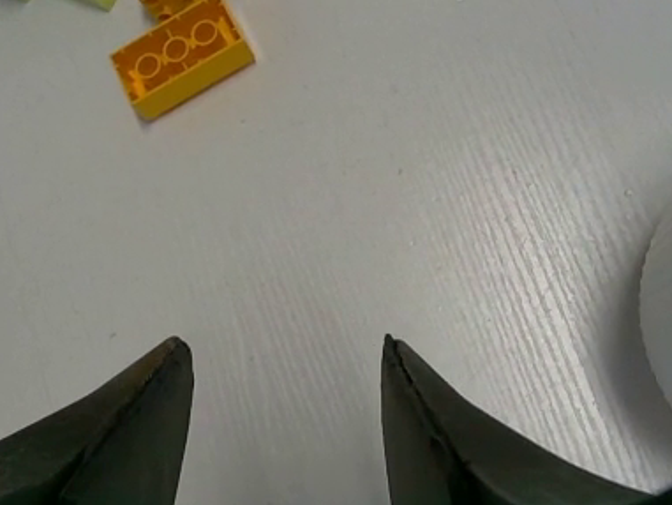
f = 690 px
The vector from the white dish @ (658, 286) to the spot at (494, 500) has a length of 7.7 in.
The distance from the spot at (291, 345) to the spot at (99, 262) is 4.3 in.
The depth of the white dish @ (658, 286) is 9.4 in.
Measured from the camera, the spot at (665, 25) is 12.5 in away.
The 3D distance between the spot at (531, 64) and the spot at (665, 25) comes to 2.4 in.
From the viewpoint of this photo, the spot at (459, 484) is 3.0 in away.
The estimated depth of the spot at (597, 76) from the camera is 12.5 in.
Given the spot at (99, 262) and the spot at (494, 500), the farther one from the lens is the spot at (99, 262).
